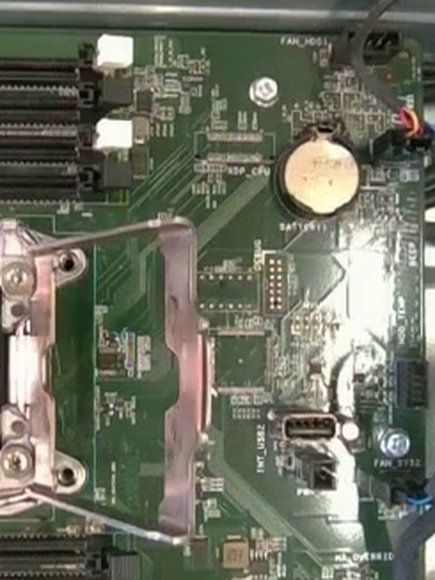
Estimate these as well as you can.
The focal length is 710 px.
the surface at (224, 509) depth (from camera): 18.4 cm.
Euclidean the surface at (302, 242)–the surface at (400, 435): 5.8 cm.
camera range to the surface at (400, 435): 19.1 cm.
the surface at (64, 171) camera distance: 18.3 cm.
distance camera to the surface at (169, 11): 18.5 cm.
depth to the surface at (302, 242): 19.2 cm.
